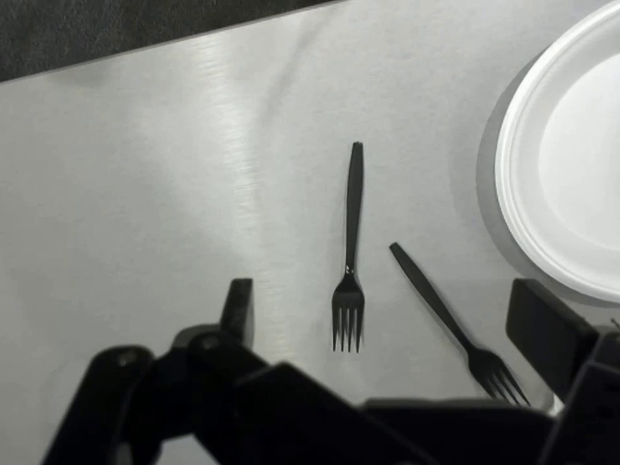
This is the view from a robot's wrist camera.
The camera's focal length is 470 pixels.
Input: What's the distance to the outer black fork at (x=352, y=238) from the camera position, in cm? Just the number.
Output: 40.1
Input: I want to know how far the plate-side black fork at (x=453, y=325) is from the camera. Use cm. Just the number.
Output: 40.7
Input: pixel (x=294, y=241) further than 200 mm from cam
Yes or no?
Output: yes
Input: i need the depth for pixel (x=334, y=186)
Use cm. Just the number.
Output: 39.7
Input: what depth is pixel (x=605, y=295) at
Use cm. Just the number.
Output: 37.4
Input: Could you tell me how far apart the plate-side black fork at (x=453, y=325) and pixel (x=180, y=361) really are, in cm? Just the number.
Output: 33.4
